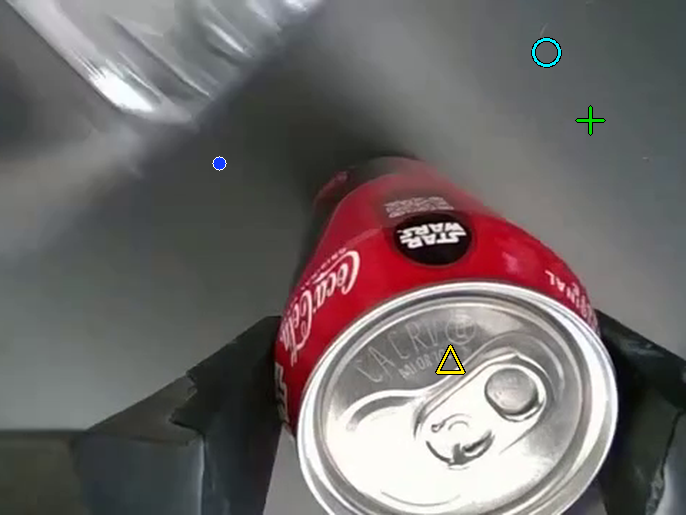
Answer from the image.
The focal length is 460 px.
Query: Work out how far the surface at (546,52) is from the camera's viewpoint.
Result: approx. 17.9 cm
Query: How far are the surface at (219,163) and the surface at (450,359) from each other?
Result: approx. 14.4 cm
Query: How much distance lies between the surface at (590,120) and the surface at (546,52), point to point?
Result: approx. 3.5 cm
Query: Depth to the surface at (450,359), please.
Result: approx. 7.5 cm
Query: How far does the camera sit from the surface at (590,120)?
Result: approx. 18.9 cm
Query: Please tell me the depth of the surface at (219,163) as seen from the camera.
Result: approx. 19.0 cm
